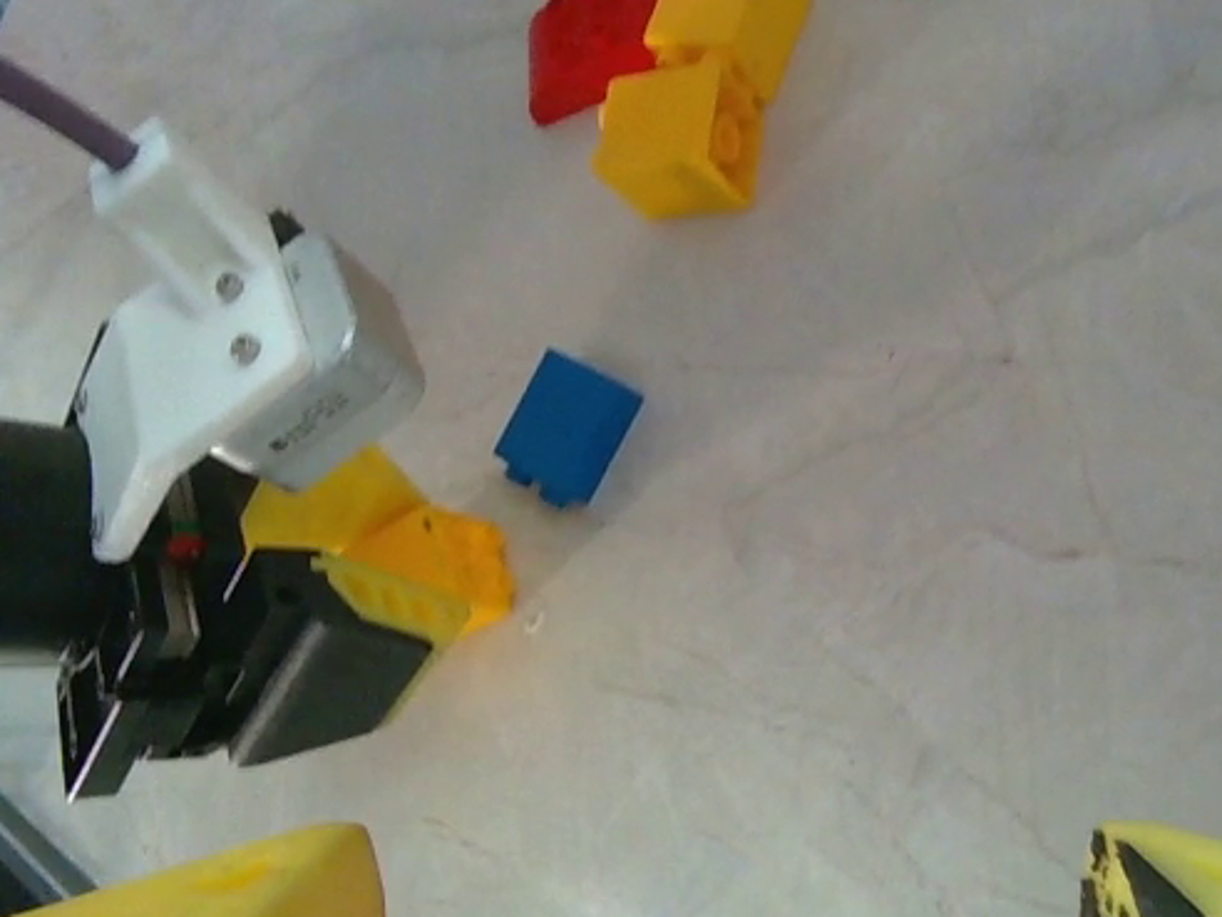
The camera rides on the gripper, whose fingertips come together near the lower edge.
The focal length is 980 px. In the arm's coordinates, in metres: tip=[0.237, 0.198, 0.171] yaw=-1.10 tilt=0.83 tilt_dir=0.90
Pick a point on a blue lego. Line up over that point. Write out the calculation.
Blue lego: at (570, 426)
Spot straight below the gripper: (1004, 817)
Offset right in the picture ~ -0.116 m
Offset up in the picture ~ 0.113 m
Picture right, in the arm's axes = (cos(yaw), sin(yaw)) = (cos(-1.10), sin(-1.10)) = (0.454, -0.891)
Picture up, in the arm's axes = (-sin(yaw), cos(yaw)) = (0.891, 0.454)
Move = offset right * picture right + offset up * picture up = -0.116 * (0.454, -0.891) + 0.113 * (0.891, 0.454) = (0.048, 0.155) m
Target = tip + move = (0.237, 0.198) + (0.048, 0.155) = (0.285, 0.353) m
Length of the move = sqrt(0.048**2 + 0.155**2) = 0.162 m
Lined up before moving (within 0.02 m)? 0.162 >= 0.02, so no
